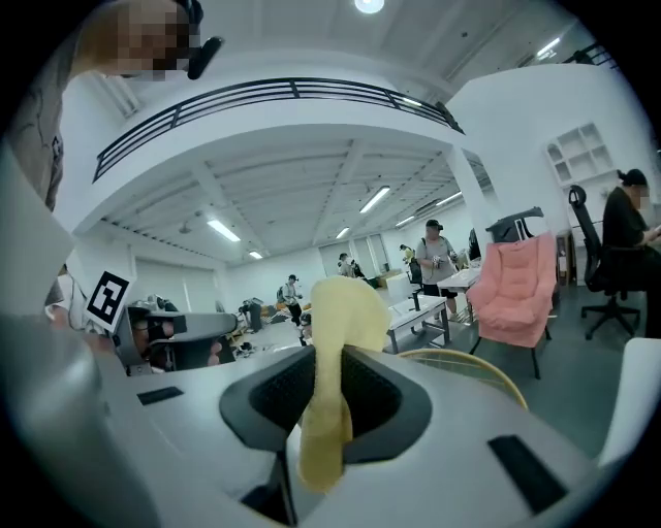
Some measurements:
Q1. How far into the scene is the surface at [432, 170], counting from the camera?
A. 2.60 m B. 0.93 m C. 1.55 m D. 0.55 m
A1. A

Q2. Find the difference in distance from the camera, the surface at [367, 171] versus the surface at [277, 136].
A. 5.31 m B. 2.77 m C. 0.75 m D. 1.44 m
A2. D

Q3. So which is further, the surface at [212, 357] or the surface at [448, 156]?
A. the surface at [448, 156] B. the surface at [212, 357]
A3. A

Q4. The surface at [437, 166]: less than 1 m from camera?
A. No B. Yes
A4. A

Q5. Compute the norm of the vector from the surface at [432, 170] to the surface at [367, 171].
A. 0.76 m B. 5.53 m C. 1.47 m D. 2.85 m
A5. C

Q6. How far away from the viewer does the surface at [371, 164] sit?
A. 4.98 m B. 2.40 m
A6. B

